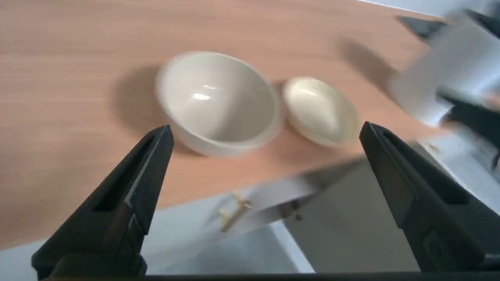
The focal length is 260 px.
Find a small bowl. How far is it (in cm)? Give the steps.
Location: (323, 117)
Edge pixels: (284, 88), (356, 137)
Size in pixels = sqrt((356 - 284)^2 + (137 - 88)^2) = 87 px
Physical size ≈ 15.0 cm
Depth = focal length * physical size / size in pixels = 260 * 15.0 / 87 = 44.8 cm
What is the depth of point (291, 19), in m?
0.619
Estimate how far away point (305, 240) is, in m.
0.998
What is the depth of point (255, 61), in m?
0.486
